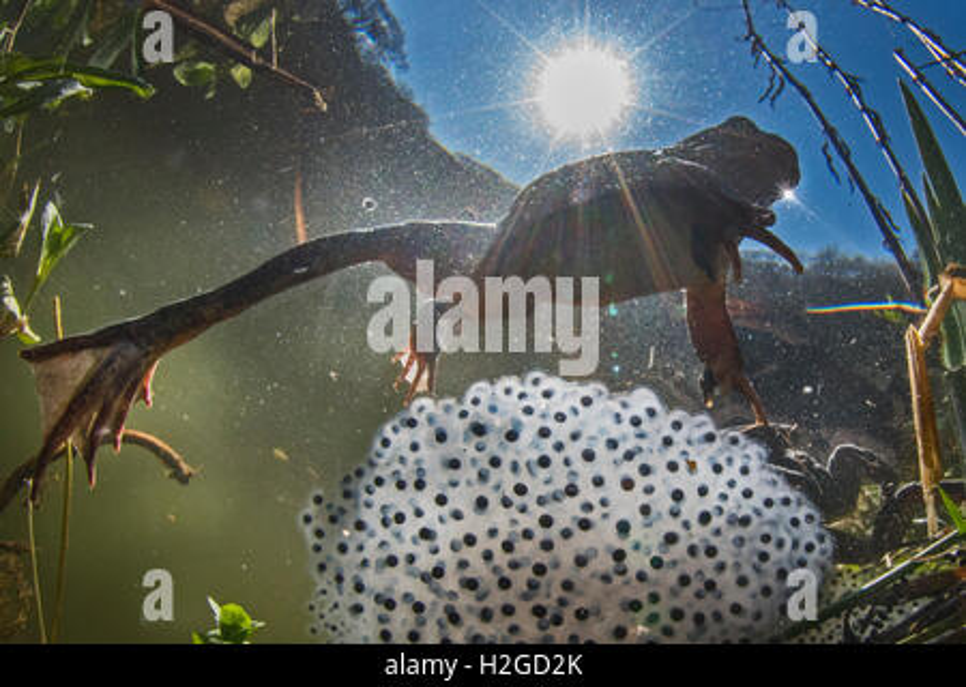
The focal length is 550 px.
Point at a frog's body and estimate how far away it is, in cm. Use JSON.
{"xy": [537, 235], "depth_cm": 10.6}
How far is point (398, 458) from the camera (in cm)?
7.9
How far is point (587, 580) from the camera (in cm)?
7.0
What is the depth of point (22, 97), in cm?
12.9
